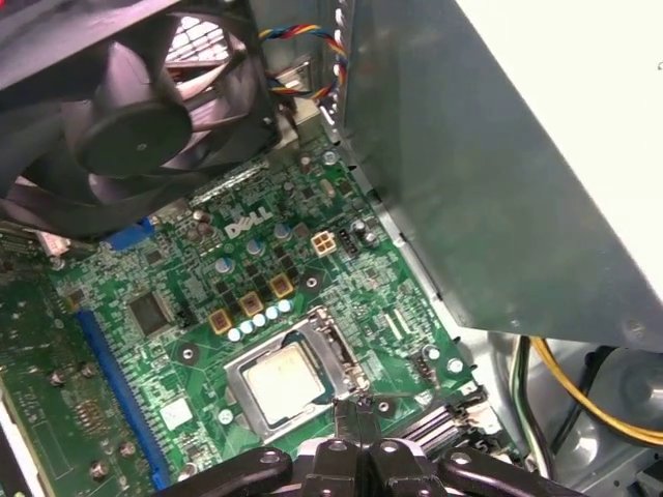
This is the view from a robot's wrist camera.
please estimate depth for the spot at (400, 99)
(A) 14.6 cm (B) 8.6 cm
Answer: A
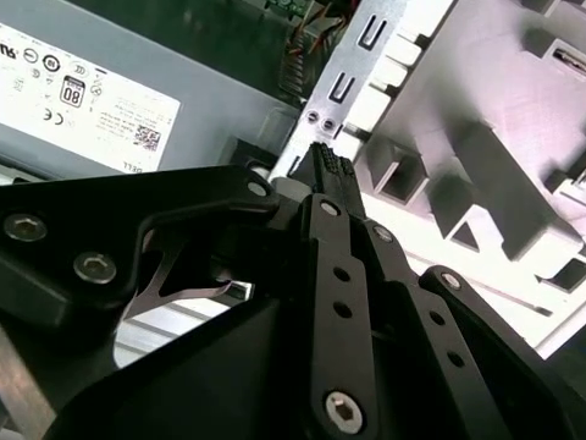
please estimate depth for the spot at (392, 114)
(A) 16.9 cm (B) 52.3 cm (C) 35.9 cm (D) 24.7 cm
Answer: C
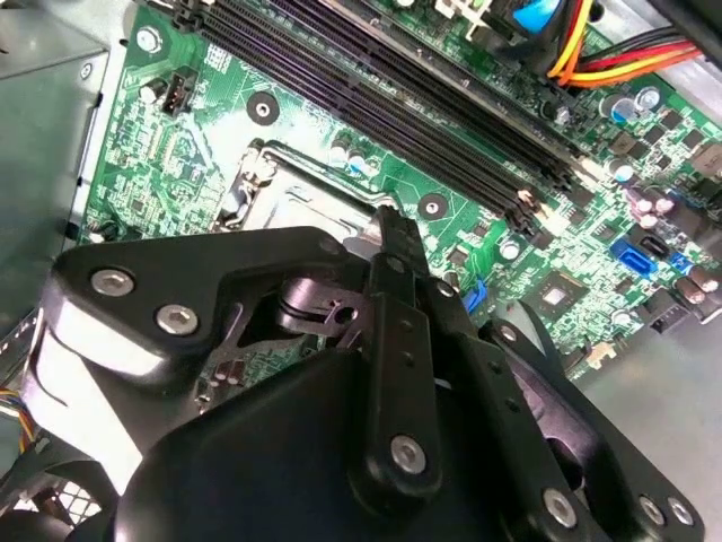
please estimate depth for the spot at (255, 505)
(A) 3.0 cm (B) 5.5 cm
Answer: B
